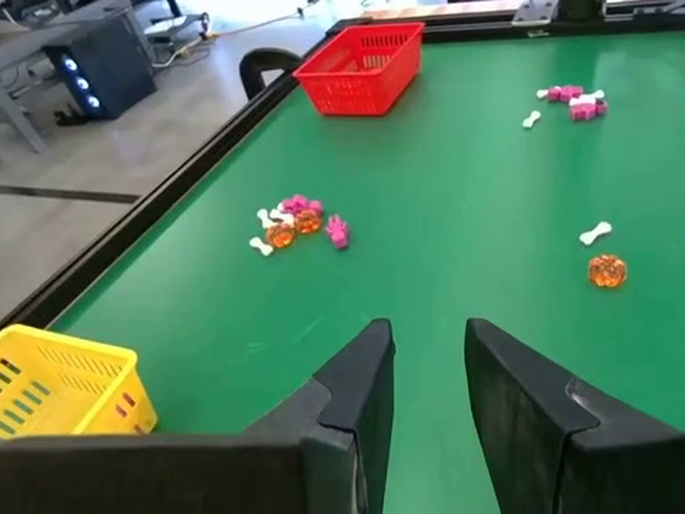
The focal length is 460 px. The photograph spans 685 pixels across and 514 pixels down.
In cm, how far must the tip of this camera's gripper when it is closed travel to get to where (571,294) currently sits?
22.1

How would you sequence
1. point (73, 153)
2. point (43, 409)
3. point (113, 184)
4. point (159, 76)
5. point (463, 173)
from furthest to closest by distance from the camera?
point (159, 76) > point (73, 153) > point (113, 184) > point (463, 173) > point (43, 409)

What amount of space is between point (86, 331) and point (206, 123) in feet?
7.673

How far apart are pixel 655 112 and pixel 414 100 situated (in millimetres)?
256

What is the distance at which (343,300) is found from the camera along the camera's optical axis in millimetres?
336

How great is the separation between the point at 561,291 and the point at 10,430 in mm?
363

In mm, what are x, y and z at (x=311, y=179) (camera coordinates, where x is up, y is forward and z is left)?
(78, 471, 30)

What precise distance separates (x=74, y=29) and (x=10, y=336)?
2887mm

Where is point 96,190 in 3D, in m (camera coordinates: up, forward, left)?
(0.302, 2.210, 1.114)

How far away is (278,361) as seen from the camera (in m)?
0.309

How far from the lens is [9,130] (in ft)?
10.473

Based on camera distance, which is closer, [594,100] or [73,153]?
[594,100]

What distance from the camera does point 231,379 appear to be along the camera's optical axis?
0.308 meters

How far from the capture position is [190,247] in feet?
1.420

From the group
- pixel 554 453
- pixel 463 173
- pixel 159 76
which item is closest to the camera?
pixel 554 453

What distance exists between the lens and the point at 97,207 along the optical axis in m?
2.102

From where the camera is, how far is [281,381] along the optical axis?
296 millimetres

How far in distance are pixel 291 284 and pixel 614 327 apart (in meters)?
0.225

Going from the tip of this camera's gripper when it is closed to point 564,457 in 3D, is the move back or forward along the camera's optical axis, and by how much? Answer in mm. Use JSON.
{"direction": "back", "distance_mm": 52}

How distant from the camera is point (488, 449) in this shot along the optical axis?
8.5cm

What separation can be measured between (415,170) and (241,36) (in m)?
3.425

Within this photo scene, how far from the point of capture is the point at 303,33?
3.081 m

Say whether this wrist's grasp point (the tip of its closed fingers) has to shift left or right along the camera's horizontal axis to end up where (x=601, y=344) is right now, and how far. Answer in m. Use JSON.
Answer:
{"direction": "right", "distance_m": 0.131}

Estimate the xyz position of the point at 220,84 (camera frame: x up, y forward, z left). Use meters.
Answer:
(1.059, 2.927, 0.743)

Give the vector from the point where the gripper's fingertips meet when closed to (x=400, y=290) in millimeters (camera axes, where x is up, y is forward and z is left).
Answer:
(-4, 221, -21)

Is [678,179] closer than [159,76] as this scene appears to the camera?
Yes

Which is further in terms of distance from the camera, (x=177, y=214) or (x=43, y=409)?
(x=177, y=214)
